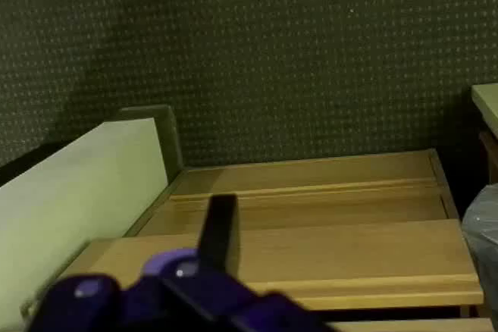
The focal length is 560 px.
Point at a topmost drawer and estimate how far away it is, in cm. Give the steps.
Location: (395, 168)
Endpoints: (176, 183), (433, 166)
Apparent size = √((433 − 176)² + (183 − 166)²) = 258 px
Physical size ≈ 61.5 cm
Depth = focal length × physical size / apparent size = 560 × 61.5 / 258 = 133.5 cm
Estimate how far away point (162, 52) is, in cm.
135.0
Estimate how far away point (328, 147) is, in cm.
138.6
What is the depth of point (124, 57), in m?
1.364
